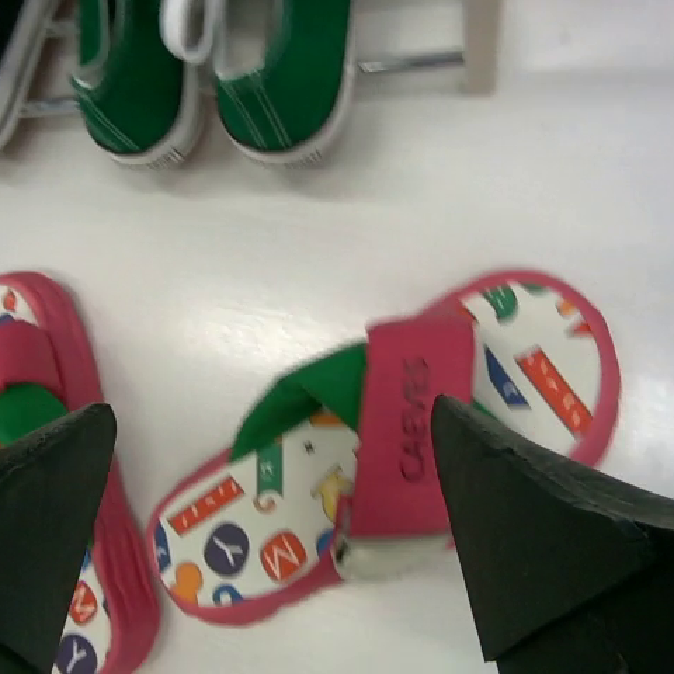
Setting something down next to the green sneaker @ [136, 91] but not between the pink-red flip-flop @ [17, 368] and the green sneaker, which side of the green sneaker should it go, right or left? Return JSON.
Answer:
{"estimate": "right"}
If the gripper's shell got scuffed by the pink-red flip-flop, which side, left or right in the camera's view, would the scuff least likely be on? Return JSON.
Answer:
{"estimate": "right"}
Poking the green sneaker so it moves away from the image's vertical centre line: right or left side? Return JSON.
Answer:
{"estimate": "right"}
